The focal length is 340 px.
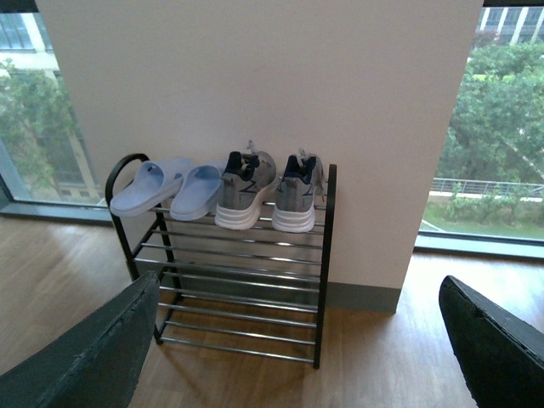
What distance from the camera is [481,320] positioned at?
0.081 metres

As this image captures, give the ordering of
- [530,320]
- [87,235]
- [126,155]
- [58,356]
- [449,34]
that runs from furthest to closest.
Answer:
[87,235]
[530,320]
[126,155]
[449,34]
[58,356]

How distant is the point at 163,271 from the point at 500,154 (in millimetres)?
1063

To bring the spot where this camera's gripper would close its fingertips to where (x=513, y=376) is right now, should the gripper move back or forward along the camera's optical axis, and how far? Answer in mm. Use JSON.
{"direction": "back", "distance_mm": 28}

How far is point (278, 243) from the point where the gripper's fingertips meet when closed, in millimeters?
764

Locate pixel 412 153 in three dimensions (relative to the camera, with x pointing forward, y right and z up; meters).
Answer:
(0.686, 0.286, 0.111)

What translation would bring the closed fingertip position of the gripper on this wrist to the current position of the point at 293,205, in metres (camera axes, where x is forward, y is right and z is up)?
(0.500, 0.030, 0.027)

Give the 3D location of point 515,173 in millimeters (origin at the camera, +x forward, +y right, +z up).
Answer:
(1031, 749, 105)

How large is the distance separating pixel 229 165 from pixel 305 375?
0.590m

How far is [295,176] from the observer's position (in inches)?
23.13

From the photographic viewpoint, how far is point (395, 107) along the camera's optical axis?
0.643 metres

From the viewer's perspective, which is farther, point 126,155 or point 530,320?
point 530,320

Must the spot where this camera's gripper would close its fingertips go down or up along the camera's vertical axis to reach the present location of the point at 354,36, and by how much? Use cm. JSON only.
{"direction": "up", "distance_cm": 32.3}

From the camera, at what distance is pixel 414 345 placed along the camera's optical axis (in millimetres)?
933

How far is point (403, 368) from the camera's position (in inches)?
34.45

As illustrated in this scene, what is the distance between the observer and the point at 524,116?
36.39 inches

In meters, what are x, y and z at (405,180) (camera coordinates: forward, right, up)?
(0.720, 0.283, 0.058)

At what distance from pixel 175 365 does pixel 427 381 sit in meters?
0.659

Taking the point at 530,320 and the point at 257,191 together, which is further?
the point at 530,320

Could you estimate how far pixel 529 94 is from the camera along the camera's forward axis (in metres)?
0.890

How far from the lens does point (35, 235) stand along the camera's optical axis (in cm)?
143.3

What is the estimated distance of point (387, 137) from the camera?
0.675 m

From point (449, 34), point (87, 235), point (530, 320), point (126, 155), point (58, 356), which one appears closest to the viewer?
point (58, 356)

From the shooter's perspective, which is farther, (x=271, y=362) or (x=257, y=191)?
(x=271, y=362)

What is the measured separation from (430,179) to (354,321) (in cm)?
50.1

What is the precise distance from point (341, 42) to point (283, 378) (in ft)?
2.566

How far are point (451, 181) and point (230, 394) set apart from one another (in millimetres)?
911
